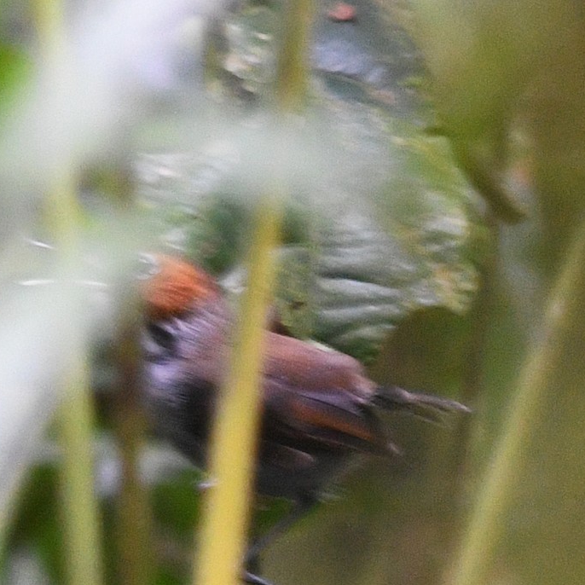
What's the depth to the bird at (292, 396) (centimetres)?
37.4
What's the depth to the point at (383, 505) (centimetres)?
48.5
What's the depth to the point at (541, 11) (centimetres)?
40.6
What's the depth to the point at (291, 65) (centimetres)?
29.5
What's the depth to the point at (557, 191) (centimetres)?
45.1
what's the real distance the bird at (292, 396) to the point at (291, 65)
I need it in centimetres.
10.8
